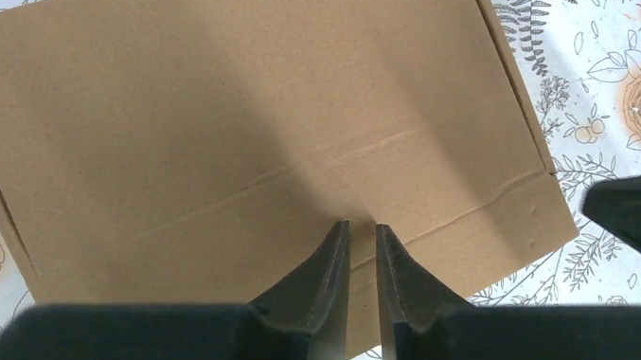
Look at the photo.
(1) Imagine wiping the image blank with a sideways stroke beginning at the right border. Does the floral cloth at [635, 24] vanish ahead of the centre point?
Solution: yes
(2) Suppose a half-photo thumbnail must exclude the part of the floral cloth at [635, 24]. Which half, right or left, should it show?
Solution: left
